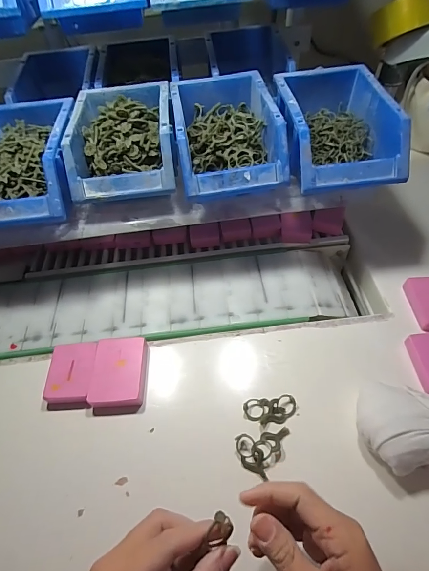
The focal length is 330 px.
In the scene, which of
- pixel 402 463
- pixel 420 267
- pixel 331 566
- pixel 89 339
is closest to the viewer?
pixel 331 566

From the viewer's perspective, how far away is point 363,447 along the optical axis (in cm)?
33.9

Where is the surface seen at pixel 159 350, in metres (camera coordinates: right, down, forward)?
(-0.141, 0.166, 0.849)

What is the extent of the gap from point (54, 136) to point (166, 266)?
21.4cm

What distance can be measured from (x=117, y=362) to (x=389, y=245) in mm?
592

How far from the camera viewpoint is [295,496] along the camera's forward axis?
0.776 feet

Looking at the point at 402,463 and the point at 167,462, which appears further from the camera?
the point at 167,462

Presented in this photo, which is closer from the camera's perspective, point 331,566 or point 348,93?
point 331,566

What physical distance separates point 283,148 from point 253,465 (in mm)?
337

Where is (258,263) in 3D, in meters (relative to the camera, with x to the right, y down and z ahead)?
(0.064, -0.031, 0.483)

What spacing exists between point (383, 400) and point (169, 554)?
24.1 centimetres

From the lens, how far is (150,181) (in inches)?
15.10

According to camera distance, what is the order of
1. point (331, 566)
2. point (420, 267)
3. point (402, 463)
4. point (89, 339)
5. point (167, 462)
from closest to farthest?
point (331, 566)
point (402, 463)
point (89, 339)
point (420, 267)
point (167, 462)

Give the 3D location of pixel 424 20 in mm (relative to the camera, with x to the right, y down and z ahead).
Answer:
(298, -376, 474)

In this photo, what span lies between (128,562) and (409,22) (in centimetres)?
70.5

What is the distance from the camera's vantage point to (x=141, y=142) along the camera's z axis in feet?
1.318

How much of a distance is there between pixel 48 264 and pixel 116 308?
0.155 meters

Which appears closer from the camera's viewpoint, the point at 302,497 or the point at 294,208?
the point at 302,497

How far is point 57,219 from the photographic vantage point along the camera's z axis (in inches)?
14.85

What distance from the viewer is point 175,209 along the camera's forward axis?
41.6 centimetres

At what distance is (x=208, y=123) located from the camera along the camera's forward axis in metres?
0.443

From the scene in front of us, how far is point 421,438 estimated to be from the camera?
29.9cm

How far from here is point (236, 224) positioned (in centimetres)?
51.1
